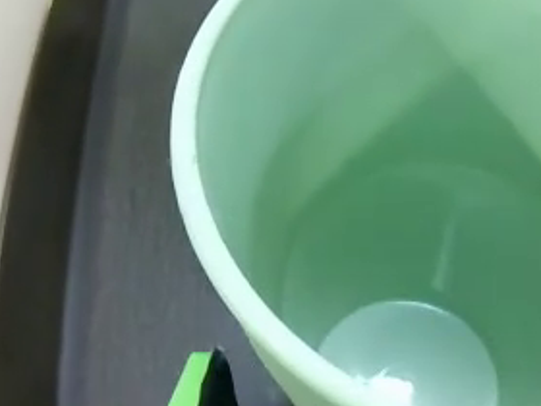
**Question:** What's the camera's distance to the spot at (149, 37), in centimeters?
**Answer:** 31 cm, roughly.

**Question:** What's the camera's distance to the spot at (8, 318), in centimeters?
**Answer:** 23 cm, roughly.

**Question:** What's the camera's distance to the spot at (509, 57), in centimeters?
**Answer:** 13 cm, roughly.

